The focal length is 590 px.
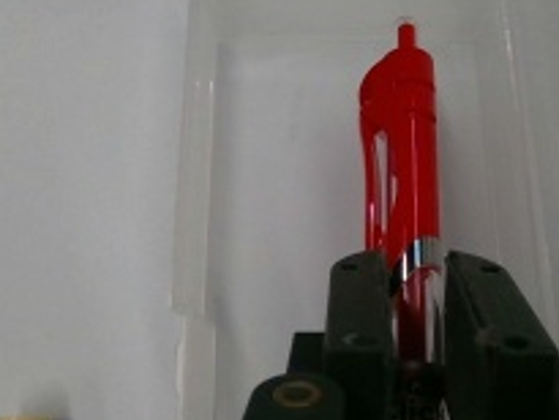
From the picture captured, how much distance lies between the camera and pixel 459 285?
85 mm

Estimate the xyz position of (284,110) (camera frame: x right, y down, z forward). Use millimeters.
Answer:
(2, -24, 149)

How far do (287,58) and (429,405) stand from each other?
9.8cm

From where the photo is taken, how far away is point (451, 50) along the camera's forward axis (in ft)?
0.497

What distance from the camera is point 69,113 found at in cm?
15.3

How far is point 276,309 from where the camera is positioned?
0.131 metres

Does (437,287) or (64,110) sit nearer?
(437,287)

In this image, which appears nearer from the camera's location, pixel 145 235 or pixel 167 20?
pixel 145 235

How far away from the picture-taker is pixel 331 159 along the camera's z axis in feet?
0.470

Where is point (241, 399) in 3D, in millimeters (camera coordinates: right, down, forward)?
(-8, 40, 125)

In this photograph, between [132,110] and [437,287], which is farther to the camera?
[132,110]

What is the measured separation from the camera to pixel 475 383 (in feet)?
0.234

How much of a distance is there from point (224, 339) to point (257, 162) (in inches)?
1.68

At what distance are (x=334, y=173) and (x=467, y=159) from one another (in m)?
0.033

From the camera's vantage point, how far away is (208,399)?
0.413ft

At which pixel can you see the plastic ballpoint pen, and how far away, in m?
(402, 145), 0.100 m

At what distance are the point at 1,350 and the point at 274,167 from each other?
7.2 cm

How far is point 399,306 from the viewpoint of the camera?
9.2 cm

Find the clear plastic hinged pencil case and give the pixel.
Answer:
[227,203]
